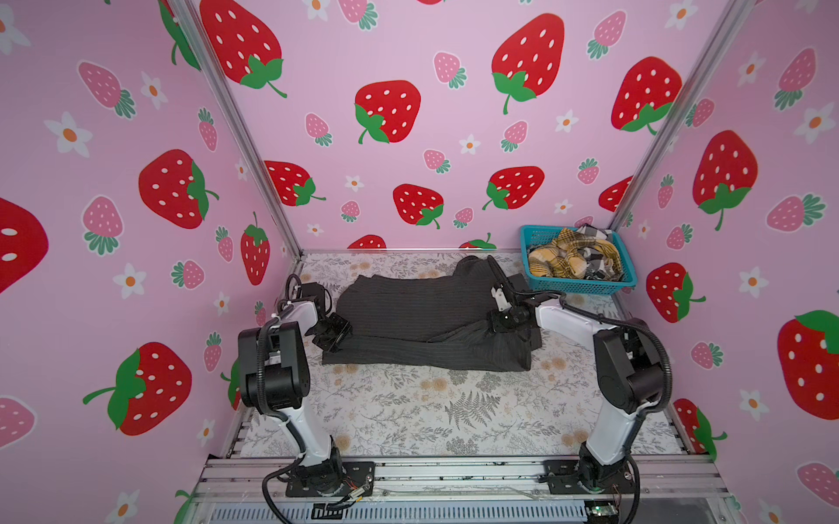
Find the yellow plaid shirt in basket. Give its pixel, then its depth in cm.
(560, 258), 107.3 cm
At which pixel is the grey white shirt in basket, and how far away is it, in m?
(597, 267), 1.007 m
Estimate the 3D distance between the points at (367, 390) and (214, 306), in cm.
44.9
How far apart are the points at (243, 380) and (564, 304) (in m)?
0.592
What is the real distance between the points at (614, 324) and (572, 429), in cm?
41.8
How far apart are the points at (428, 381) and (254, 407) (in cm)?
49.4
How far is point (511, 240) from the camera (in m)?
1.235
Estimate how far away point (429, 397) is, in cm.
88.2
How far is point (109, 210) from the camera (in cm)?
55.1
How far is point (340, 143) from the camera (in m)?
0.949
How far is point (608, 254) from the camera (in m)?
1.088
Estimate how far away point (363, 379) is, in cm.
91.6
